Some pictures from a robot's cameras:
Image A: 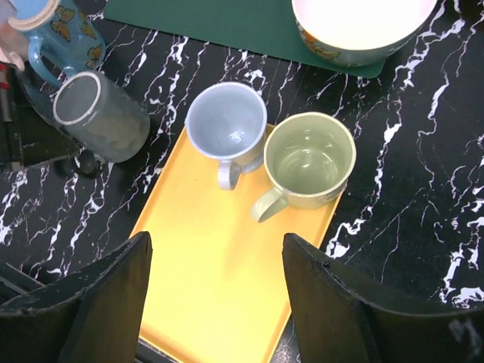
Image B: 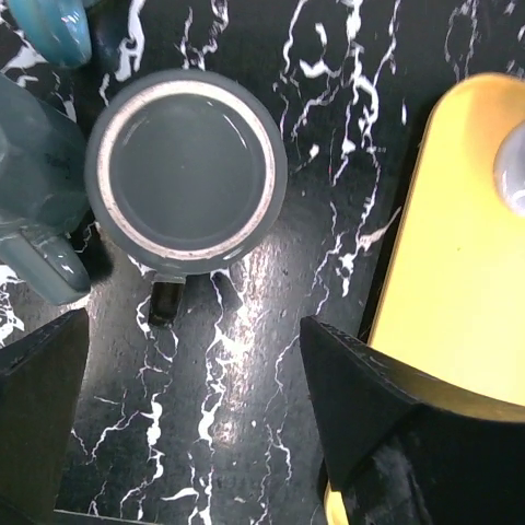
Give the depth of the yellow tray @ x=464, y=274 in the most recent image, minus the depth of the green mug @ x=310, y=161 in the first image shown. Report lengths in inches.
-5.1 inches
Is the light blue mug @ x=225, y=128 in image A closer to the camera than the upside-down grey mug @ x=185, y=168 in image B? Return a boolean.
false
